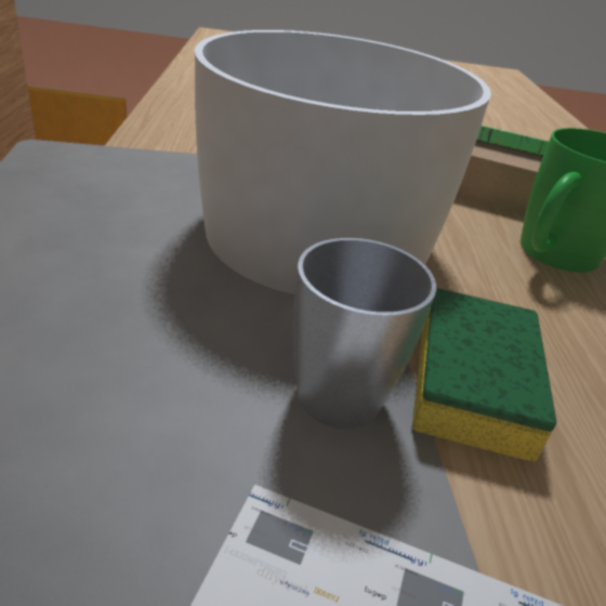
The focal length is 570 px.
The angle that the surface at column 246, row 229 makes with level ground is 84°.
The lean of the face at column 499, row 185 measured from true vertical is 0°.
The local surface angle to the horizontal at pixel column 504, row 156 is 0°.
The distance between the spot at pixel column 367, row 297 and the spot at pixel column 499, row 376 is 7 centimetres.
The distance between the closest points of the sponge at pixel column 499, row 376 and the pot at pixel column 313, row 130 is 3 centimetres.
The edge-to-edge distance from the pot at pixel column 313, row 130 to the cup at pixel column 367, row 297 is 5 centimetres.
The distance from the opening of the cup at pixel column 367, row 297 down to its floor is 7 centimetres.
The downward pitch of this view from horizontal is 35°.
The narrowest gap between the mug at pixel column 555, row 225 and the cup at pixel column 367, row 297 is 16 centimetres.
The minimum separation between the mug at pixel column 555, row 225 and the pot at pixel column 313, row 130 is 6 centimetres.
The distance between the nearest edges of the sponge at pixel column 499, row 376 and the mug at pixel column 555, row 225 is 8 centimetres.
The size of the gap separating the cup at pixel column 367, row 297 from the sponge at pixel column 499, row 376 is 1 centimetre.
